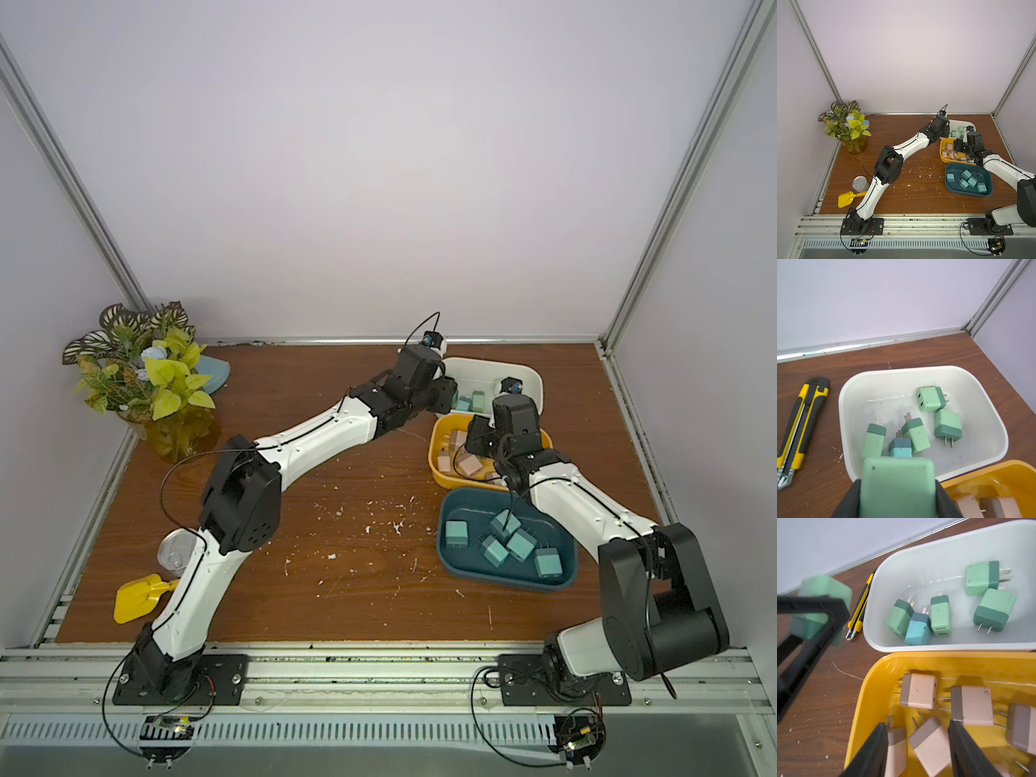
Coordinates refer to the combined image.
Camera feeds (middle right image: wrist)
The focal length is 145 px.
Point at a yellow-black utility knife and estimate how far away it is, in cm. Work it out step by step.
Location: (803, 422)
Edges: (786, 427), (811, 437)
Apparent size = √((811 − 786)² + (437 − 427)²) = 27 px
Physical size ≈ 3.7 cm
Distance = focal length × physical size ÷ apparent size = 145 × 3.7 ÷ 27 = 19.9 cm
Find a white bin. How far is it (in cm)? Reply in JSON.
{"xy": [844, 393], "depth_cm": 19.6}
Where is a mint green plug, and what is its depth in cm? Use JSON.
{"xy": [898, 471], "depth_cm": 7.3}
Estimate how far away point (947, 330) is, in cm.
45.4
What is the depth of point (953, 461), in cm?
25.1
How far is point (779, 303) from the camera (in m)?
0.232
